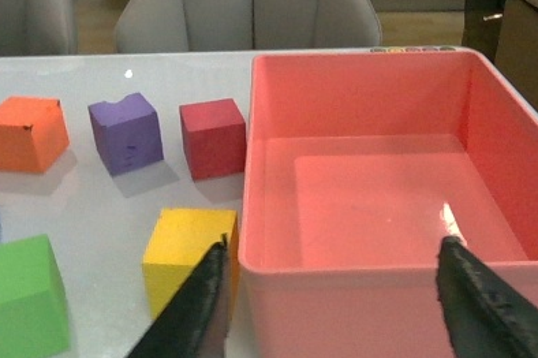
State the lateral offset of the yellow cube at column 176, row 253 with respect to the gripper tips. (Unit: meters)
It's 0.072 m to the left.
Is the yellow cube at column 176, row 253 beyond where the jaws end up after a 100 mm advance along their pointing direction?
yes
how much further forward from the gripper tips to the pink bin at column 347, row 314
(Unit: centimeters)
15.4 cm in the pointing direction.
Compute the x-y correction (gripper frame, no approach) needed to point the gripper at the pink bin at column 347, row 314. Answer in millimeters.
To line the gripper up with the pink bin at column 347, row 314 in its own frame, it should move 41 mm to the right and 194 mm down.
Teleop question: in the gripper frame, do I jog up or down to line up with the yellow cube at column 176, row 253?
To aim directly at the yellow cube at column 176, row 253, the end effector must shift, in its own frame, down.
